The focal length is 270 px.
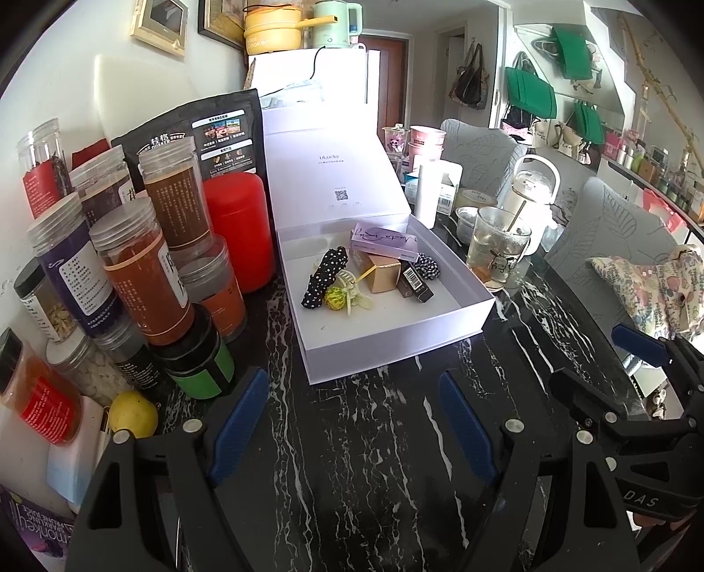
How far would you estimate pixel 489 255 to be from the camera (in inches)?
13.03

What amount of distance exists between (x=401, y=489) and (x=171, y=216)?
320mm

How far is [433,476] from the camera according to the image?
195 mm

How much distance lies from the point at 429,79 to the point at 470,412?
3.60m

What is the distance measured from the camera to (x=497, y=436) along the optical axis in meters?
0.07

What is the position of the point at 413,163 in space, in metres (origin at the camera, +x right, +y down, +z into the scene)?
(0.147, -0.317, 0.567)

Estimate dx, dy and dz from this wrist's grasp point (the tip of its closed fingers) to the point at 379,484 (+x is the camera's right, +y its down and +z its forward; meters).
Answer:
(0.025, 0.126, 0.062)

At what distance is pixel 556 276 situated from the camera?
0.42 meters

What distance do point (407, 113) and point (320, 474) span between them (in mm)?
4033

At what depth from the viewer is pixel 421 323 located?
256 millimetres

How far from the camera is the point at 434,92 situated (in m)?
2.38

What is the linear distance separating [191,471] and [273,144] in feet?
1.65

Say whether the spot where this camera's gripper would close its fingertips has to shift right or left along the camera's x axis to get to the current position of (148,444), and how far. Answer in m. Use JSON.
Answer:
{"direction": "left", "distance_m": 0.066}

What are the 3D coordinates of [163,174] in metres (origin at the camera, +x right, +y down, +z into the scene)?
(-0.164, -0.108, 0.177)

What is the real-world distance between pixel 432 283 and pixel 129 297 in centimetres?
36.8

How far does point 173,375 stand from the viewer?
0.21 m

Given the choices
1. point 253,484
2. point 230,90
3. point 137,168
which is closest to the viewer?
point 253,484

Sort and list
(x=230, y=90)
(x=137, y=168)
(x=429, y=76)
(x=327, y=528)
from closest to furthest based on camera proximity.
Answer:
(x=327, y=528)
(x=137, y=168)
(x=230, y=90)
(x=429, y=76)

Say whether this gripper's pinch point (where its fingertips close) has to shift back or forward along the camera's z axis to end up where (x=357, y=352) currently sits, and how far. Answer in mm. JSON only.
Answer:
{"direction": "forward", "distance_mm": 124}

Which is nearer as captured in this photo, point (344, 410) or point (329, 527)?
point (329, 527)

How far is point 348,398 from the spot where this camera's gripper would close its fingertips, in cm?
14.1

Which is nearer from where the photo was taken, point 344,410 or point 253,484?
point 253,484

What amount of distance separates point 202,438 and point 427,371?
0.25 meters

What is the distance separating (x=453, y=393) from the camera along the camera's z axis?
0.302ft

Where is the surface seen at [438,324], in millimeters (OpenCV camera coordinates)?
(90, 27, 267)

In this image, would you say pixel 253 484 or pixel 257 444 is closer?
pixel 253 484

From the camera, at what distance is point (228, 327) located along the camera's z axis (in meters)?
0.29
